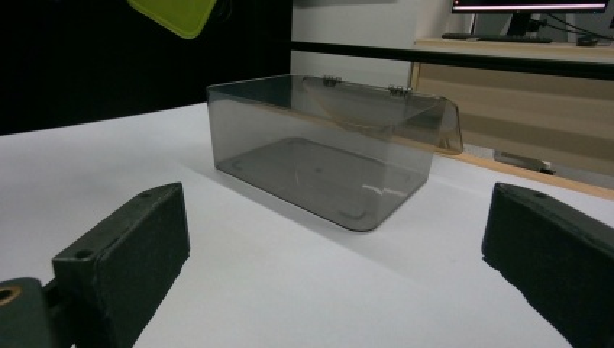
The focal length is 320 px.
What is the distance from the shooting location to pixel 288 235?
0.890 ft

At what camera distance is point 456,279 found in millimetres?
229

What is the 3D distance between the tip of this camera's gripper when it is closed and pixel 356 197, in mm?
157

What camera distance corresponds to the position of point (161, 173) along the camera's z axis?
0.376 metres

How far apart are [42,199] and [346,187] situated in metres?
0.303

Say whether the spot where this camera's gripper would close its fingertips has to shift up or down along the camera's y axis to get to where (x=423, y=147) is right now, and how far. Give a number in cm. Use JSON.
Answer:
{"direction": "up", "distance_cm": 3.3}

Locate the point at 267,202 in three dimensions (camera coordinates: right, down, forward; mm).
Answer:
(-40, 29, 322)

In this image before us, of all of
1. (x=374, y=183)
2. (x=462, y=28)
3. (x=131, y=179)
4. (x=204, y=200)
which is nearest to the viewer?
(x=374, y=183)

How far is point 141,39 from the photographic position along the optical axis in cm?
110.6

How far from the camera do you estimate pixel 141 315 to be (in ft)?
0.227

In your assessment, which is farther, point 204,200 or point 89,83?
point 89,83

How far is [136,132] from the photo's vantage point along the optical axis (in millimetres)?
508

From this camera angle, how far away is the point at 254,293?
8.33 inches

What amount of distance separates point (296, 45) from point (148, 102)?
26.60 inches

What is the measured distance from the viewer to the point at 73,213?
0.292 meters

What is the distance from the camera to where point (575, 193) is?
0.350m

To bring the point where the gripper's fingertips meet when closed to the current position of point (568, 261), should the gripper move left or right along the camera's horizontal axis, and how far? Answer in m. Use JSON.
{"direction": "right", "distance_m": 0.049}

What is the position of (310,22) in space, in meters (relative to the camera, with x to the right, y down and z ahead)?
(0.021, -0.775, 1.612)

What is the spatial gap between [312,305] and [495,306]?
0.400ft

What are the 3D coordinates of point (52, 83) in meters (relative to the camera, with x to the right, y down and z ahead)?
(-0.755, -0.268, 0.930)

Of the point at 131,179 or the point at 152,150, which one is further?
the point at 152,150

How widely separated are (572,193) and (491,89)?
1.093m

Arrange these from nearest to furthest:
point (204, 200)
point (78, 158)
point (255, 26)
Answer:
point (204, 200) < point (78, 158) < point (255, 26)

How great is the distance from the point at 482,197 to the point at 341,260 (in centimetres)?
19.5

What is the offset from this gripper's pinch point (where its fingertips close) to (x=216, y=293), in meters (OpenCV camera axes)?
(-0.069, 0.074, 0.098)

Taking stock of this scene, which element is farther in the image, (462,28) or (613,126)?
(462,28)

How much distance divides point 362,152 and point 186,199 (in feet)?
0.618
